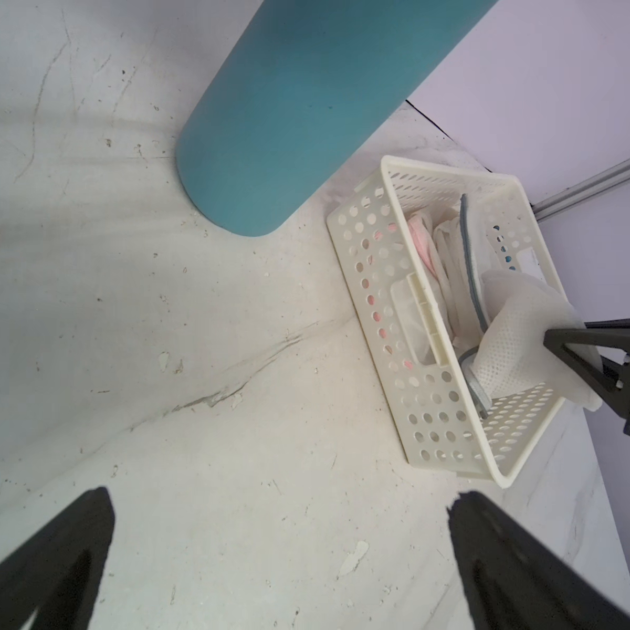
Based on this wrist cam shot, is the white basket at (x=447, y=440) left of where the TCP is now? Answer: no
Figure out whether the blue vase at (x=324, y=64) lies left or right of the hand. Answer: right
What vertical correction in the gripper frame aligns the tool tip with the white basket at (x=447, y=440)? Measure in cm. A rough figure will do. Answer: 13 cm down
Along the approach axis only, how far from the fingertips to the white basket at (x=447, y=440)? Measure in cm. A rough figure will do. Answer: approximately 15 cm
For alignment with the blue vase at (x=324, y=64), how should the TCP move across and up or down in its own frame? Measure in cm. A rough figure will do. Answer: 2 cm right; 11 cm up
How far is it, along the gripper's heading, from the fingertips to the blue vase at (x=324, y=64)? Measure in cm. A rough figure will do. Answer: approximately 13 cm
